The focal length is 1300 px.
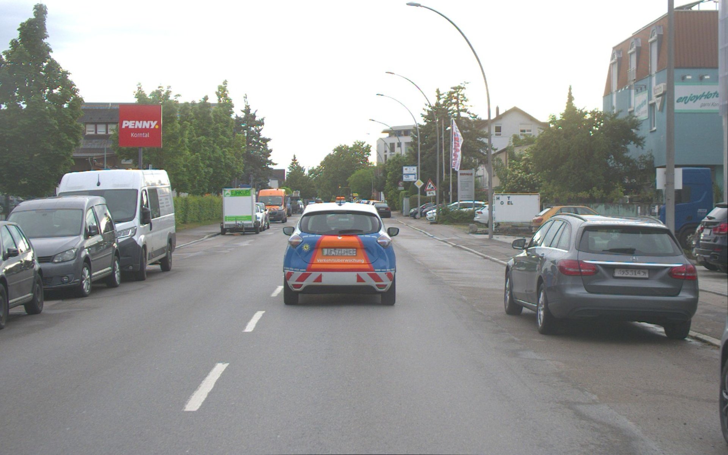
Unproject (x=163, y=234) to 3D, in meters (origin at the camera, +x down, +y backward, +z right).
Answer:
(0.25, -28.94, -4.42)

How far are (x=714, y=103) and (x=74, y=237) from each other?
4829cm

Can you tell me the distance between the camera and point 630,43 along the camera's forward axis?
3073 inches

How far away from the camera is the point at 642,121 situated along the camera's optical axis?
66471mm

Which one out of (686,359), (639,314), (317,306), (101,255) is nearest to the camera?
(686,359)

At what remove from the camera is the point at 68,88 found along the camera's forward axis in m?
48.9

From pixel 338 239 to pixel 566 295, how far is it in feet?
15.9

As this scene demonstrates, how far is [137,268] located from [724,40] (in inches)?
1791

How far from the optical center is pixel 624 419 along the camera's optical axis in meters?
9.42

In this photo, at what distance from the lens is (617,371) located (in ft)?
40.2

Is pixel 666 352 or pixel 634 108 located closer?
pixel 666 352

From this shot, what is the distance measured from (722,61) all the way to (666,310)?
175ft

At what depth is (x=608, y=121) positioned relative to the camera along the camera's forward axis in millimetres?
66369

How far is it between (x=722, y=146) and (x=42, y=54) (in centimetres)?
3441

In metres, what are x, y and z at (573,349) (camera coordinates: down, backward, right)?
(1.37, -14.15, 2.31)

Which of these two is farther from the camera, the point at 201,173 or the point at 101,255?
the point at 201,173

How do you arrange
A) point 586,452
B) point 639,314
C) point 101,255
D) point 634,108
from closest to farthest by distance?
point 586,452
point 639,314
point 101,255
point 634,108

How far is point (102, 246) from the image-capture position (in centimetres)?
2340

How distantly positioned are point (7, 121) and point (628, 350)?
3706cm

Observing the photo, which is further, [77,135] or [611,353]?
[77,135]

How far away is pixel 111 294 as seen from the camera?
23.2m

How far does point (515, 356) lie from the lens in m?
13.1

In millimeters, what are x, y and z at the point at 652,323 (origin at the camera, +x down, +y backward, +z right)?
(1174, -15270, 3422)
